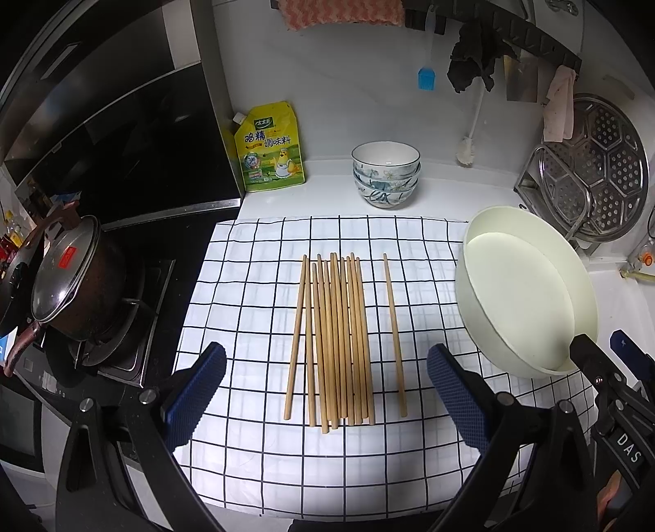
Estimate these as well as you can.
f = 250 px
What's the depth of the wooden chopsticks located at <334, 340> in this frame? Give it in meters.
Maybe 0.309 m.

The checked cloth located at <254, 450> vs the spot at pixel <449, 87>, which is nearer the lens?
The checked cloth located at <254, 450>, by the look of it.

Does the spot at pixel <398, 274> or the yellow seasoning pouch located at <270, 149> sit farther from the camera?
The yellow seasoning pouch located at <270, 149> is further away.

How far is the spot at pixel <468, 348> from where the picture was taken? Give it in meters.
0.294 m or so.

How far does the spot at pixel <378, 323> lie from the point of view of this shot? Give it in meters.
It's 0.322 m away.

